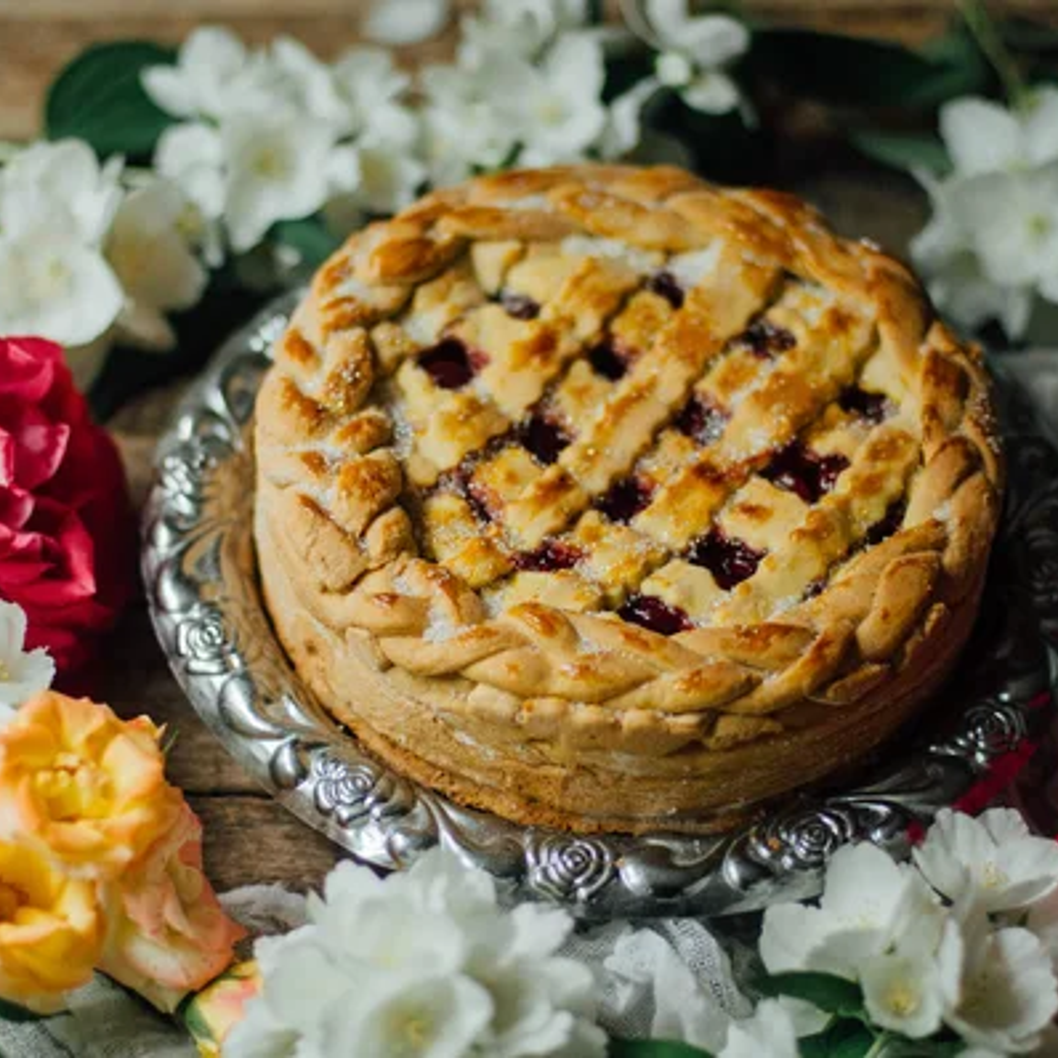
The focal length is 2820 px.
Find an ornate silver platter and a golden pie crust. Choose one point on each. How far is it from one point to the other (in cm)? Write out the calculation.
Ornate silver platter: at (580, 862), depth ~ 81.0 cm
Golden pie crust: at (623, 498), depth ~ 85.2 cm
Gap across the image ~ 10.6 cm
Depth gap = 85.2 - 81.0 = 4.2 cm
Distance = sqrt(gap across the image**2 + depth gap**2) = sqrt(10.6**2 + 4.2**2) = 11.4 cm
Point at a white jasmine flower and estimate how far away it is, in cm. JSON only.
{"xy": [33, 248], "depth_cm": 91.5}
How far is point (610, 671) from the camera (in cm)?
79.0
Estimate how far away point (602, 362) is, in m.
0.885
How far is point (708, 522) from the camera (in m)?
0.841
